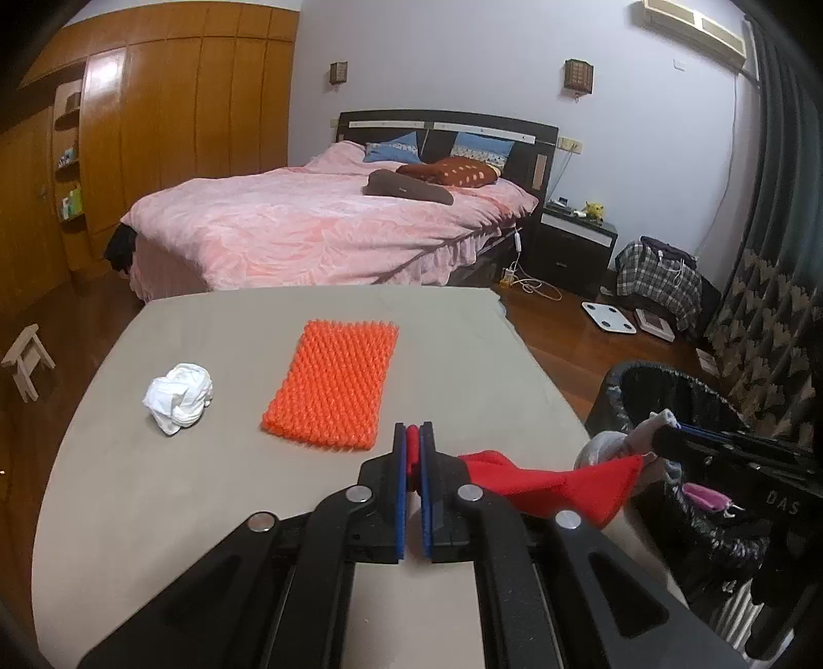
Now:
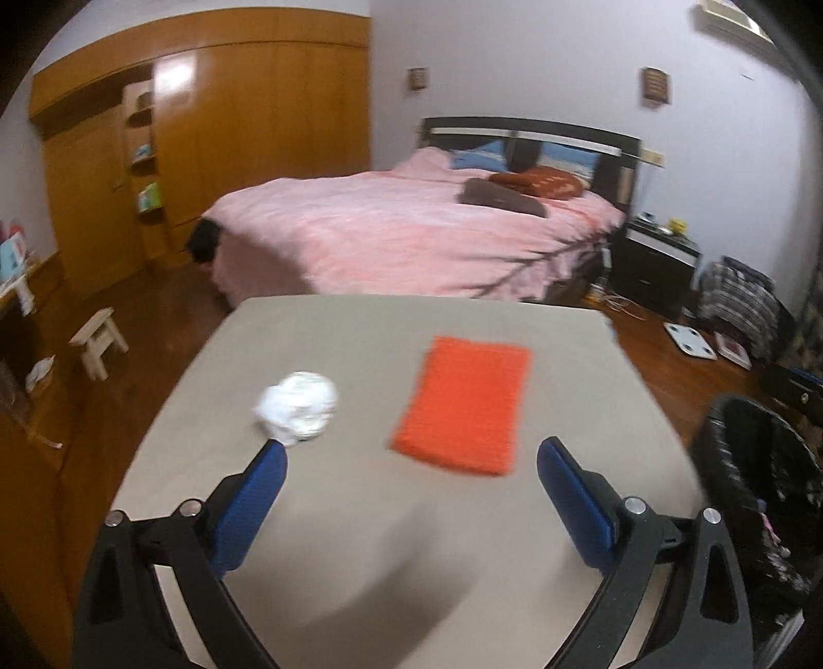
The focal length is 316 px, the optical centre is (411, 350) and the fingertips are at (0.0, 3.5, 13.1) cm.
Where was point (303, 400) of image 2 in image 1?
[182, 388]
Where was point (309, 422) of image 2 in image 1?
[188, 409]
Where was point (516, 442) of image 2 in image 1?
[381, 416]
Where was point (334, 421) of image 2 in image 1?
[213, 408]
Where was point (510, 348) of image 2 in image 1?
[379, 326]
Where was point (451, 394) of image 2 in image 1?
[317, 375]
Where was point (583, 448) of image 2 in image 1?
[456, 419]
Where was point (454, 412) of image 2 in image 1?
[319, 391]
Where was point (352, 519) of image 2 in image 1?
[224, 498]
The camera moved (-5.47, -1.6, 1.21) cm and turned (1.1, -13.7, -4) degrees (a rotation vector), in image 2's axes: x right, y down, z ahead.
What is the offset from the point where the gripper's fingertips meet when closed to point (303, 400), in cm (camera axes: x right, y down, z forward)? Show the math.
In image 1: (182, 388)
Lens distortion: too large to triangulate
Estimated depth ≈ 24.6 cm
Right of the camera ≈ -8.8 cm
Down from the camera ≈ 4.1 cm
From the fingertips = (right, down, depth) − fingertips = (-8.8, 4.1, 24.6) − (0.0, 3.5, 13.1) = (-8.8, 0.6, 11.5) cm
Between the fingers? no
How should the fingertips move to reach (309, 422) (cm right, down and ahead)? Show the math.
In image 1: (188, 409)
Lens distortion: too large to triangulate
Estimated depth ≈ 25.1 cm
Right of the camera ≈ -8.6 cm
Down from the camera ≈ 6.1 cm
From the fingertips = (right, down, depth) − fingertips = (-8.6, 6.1, 25.1) − (0.0, 3.5, 13.1) = (-8.6, 2.6, 12.0) cm
Between the fingers? no
